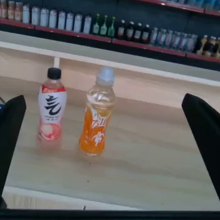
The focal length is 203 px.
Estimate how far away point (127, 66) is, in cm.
63.5
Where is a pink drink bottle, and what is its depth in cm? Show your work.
Pixel: (51, 107)
Edge pixels: (39, 104), (65, 104)
Apparent size = 65 - 39 = 26 px
Actual size: about 5.5 cm
Distance = focal length * actual size / apparent size = 203 * 5.5 / 26 = 42.9 cm
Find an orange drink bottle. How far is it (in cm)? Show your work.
Pixel: (97, 113)
Edge pixels: (86, 108), (111, 113)
Apparent size = sqrt((111 - 86)^2 + (113 - 108)^2) = 25 px
Actual size: about 5.4 cm
Distance = focal length * actual size / apparent size = 203 * 5.4 / 25 = 43.8 cm
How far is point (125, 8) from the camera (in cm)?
206.0
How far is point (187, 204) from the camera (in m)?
0.44
